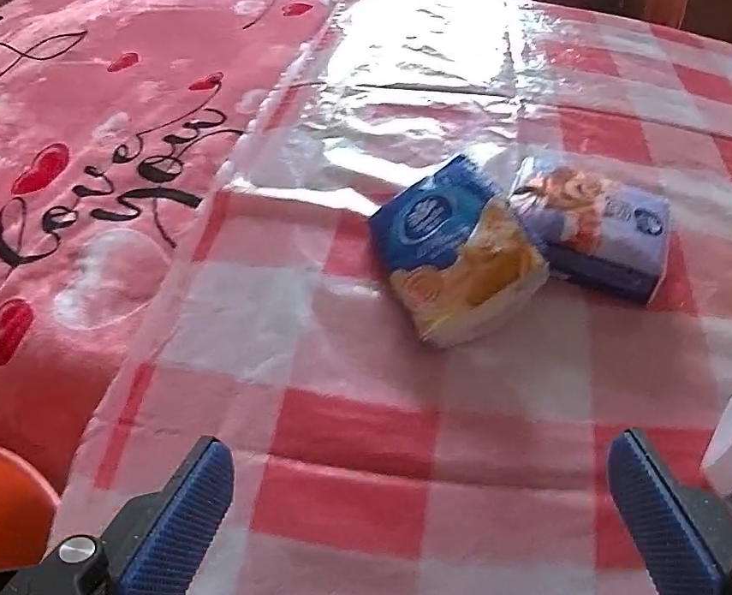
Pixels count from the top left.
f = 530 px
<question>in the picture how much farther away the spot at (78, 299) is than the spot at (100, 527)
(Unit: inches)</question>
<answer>7.3 inches</answer>
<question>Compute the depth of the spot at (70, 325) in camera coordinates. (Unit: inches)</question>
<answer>12.7 inches</answer>
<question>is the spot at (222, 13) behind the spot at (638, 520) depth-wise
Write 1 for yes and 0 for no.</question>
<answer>1</answer>
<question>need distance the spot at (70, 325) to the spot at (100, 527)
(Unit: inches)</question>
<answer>8.2 inches</answer>
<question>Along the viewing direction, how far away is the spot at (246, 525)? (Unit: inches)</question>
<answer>6.2 inches</answer>
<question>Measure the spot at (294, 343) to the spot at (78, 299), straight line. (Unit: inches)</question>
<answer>9.0 inches</answer>
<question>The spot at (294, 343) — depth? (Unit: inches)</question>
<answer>7.9 inches</answer>
